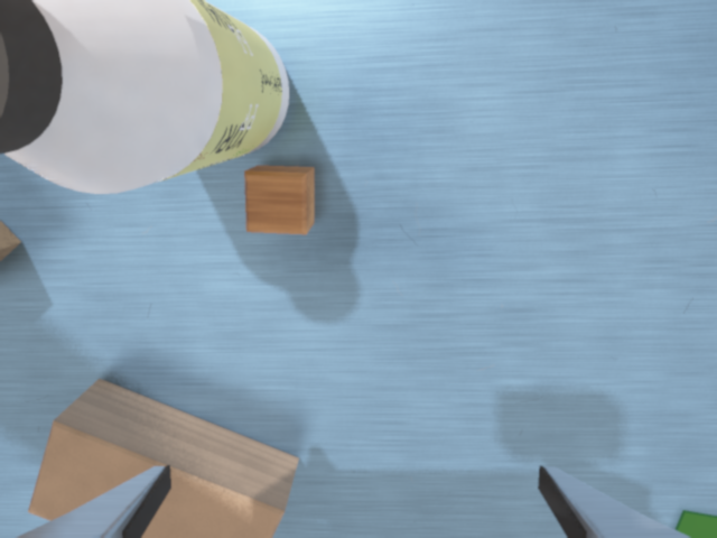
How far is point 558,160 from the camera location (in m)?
0.22

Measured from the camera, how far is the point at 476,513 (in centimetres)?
27.4

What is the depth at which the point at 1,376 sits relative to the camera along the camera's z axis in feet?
0.88

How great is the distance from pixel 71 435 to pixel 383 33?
8.42 inches

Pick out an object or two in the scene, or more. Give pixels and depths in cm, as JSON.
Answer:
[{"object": "bottle", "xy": [132, 90], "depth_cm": 10.4}, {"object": "block", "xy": [279, 198], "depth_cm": 20.8}]

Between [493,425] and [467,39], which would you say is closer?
[467,39]

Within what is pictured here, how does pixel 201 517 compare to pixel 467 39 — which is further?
pixel 201 517

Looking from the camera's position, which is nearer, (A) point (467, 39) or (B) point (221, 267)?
(A) point (467, 39)

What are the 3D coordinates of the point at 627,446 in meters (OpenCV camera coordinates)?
(0.131, 0.087, 0.258)

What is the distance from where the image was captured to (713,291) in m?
0.23

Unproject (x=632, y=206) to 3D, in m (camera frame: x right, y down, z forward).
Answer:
(0.116, -0.026, 0.224)

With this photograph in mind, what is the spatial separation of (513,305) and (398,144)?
89 millimetres

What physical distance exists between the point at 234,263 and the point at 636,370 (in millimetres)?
193

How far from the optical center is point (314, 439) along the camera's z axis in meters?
0.27

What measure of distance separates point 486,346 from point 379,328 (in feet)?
0.17

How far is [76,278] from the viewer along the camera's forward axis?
9.83 inches

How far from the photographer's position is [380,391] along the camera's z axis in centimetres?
25.7

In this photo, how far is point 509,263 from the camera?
23.5 cm
